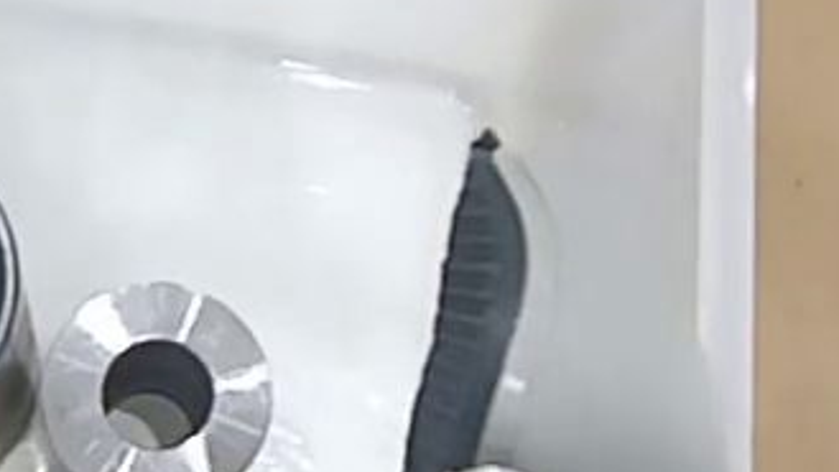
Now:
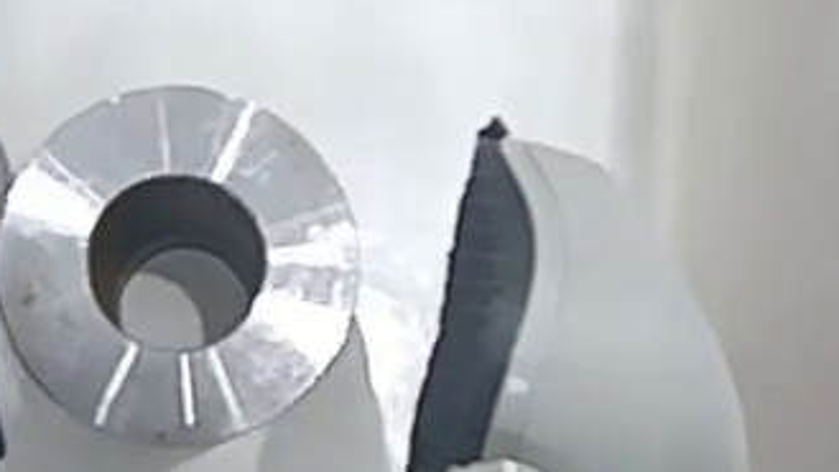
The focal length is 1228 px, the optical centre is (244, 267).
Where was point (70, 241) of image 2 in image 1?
[90, 376]
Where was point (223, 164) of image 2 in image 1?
[185, 332]
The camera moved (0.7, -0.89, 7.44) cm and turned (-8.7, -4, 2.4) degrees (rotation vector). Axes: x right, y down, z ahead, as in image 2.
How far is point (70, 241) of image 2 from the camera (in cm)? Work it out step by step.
In image 1: (90, 376)
Lens distortion: small
Without the rotation = (90, 376) rotated by (8.7, 4, -2.4) degrees = (178, 194)
Disparity in x = 178 - 70 = 108 px
Pixels from centre = 178 - 244 = -66 px
Depth = (focal length · move right - pixels from centre · move ahead) / disparity = (1228 · 0.7 - (-66) · 7.44) / 108 = (859.6 - (-491.04)) / 108 = 1350.64 / 108 = 12.5 cm
